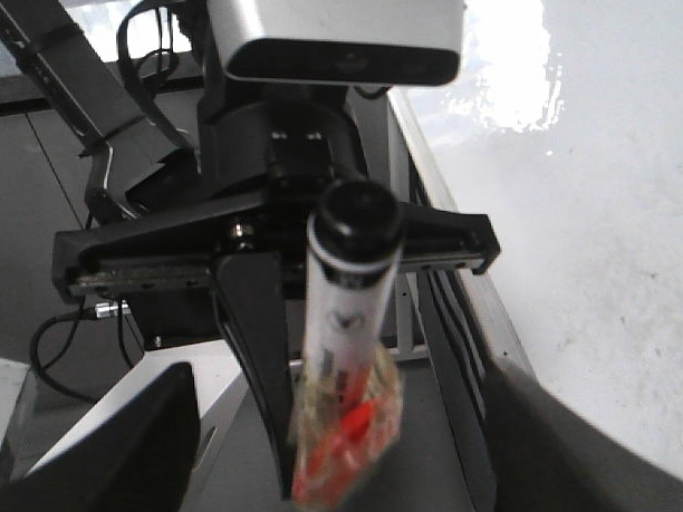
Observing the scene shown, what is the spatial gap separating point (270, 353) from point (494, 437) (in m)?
0.08

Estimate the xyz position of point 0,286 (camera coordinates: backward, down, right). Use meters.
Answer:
(-1.328, 0.072, -0.821)

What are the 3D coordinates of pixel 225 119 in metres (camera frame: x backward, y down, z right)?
(-0.201, -0.050, -0.043)

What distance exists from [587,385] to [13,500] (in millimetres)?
277

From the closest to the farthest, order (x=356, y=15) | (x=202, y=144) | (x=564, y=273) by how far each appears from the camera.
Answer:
(x=356, y=15) < (x=202, y=144) < (x=564, y=273)

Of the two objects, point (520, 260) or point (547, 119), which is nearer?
point (520, 260)

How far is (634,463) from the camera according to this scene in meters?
0.08

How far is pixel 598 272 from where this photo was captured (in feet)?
1.01

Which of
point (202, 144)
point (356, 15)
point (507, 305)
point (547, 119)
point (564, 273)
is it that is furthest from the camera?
point (547, 119)

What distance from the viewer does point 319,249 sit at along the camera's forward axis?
0.09 metres

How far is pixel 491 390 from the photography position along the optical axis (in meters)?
0.11

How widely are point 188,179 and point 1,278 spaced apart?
3.759 feet

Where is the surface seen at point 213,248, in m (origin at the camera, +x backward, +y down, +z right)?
(-0.192, -0.003, -0.045)

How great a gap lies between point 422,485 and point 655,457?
867 millimetres

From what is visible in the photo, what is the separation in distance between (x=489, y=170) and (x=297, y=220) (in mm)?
280

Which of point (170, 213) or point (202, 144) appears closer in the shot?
point (170, 213)

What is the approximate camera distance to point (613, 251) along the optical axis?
1.001ft

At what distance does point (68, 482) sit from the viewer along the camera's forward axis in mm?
73

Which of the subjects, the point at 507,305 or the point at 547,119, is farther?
the point at 547,119

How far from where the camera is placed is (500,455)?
10.6 centimetres

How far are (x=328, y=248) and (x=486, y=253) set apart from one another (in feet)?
0.46

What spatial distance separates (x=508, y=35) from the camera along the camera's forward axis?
0.48 metres

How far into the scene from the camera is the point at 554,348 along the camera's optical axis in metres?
0.31
